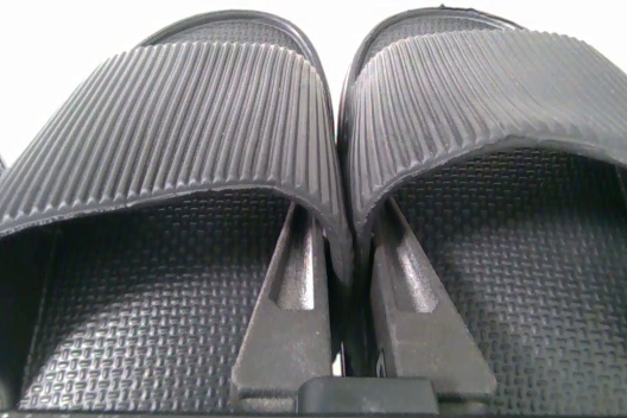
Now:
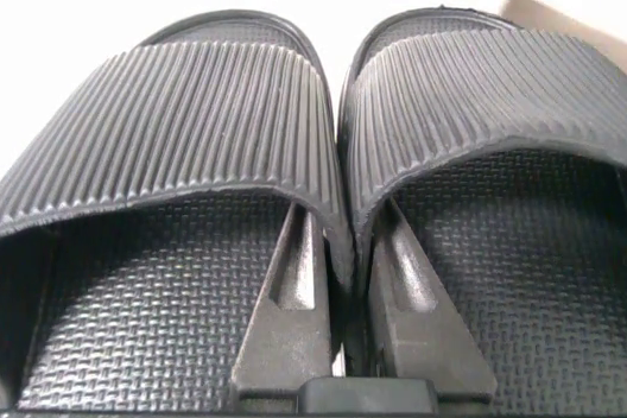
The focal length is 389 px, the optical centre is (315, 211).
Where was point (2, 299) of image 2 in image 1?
on the gripper
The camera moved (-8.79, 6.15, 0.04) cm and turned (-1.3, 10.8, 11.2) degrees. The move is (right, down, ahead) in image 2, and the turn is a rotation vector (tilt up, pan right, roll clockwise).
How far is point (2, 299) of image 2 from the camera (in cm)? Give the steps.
In image 1: it moves with the camera, so can't triangulate
Depth by eye: about 8.9 cm
